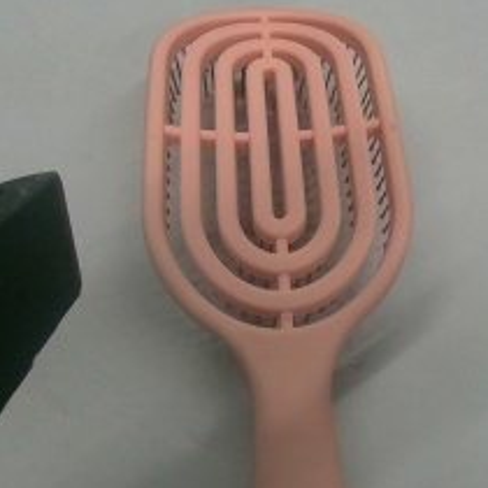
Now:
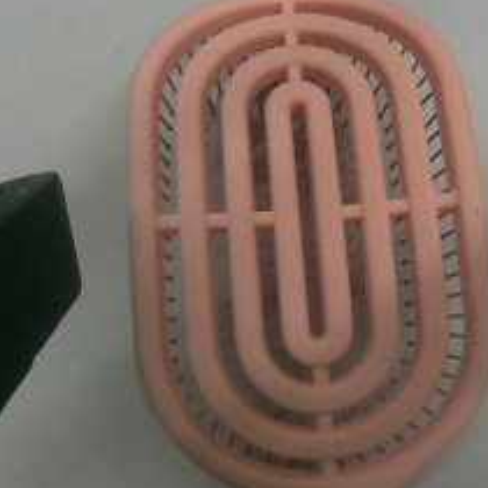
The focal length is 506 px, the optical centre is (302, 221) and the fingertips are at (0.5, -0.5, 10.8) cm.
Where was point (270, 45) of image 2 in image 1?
[250, 38]
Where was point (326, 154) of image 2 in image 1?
[288, 100]
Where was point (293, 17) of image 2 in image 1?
[267, 23]
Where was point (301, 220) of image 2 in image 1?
[269, 138]
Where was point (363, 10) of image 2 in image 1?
[318, 20]
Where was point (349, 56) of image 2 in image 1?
[306, 46]
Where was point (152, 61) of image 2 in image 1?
[163, 46]
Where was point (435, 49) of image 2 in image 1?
[367, 41]
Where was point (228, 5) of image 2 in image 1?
[220, 16]
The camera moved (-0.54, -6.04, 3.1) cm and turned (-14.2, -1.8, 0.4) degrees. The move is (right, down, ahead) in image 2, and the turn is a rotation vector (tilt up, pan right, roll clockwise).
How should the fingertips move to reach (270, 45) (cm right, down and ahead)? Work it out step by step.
Same point in image 1: (250, 38)
Lens distortion: small
Without the rotation = (250, 38) rotated by (14.2, 1.8, -0.4) degrees = (258, -120)
Disparity in y = -120 - 45 = -165 px
Pixels from centre = -120 - 221 = -341 px
Depth = (focal length * move down - pixels from centre * move ahead) / disparity = (506 * (-6.04) - (-341) * 3.1) / (-165) = (-3056.24 - (-1057.1)) / (-165) = -1999.14 / (-165) = 12.1 cm
Right of the camera = (x - centre x) * depth / focal length = (270 - 302) * 12.1 / 506 = -0.8 cm
Down from the camera = (y - centre y) * depth / focal length = (45 - 221) * 12.1 / 506 = -4.2 cm
Offset = (right, down, depth) - fingertips = (-0.8, -4.2, 12.1) - (0.5, -0.5, 10.8) = (-1.3, -3.7, 1.3) cm
Between the fingers? no
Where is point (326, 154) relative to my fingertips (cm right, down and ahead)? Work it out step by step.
Same point in image 1: (288, 100)
Lens distortion: small
Without the rotation = (288, 100) rotated by (14.2, 1.8, -0.4) degrees = (302, -44)
Disparity in y = -44 - 154 = -198 px
Pixels from centre = -44 - 221 = -265 px
Depth = (focal length * move down - pixels from centre * move ahead) / disparity = (506 * (-6.04) - (-265) * 3.1) / (-198) = (-3056.24 - (-821.5)) / (-198) = -2234.74 / (-198) = 11.3 cm
Right of the camera = (x - centre x) * depth / focal length = (326 - 302) * 11.3 / 506 = 0.5 cm
Down from the camera = (y - centre y) * depth / focal length = (154 - 221) * 11.3 / 506 = -1.5 cm
Offset = (right, down, depth) - fingertips = (0.5, -1.5, 11.3) - (0.5, -0.5, 10.8) = (0.0, -1.0, 0.5) cm
Between the fingers? maybe
